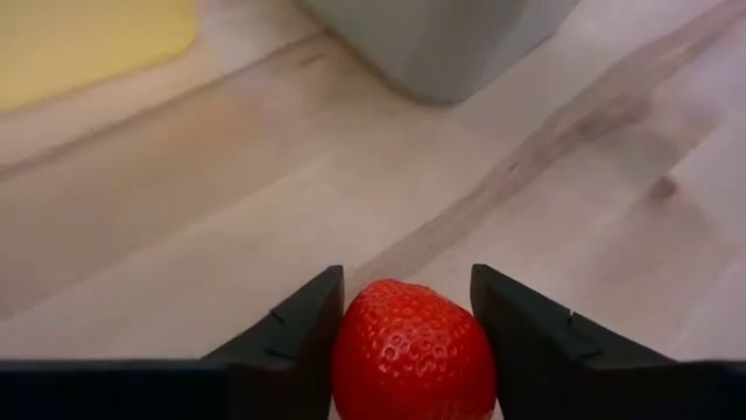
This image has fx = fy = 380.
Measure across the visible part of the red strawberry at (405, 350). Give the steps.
Actual size ≈ 3.5 cm
Edges: (335, 350), (490, 350)
Apparent size = 490 − 335 = 155 px
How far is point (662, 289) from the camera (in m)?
0.148
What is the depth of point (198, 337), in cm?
11.2
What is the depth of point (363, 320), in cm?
8.7
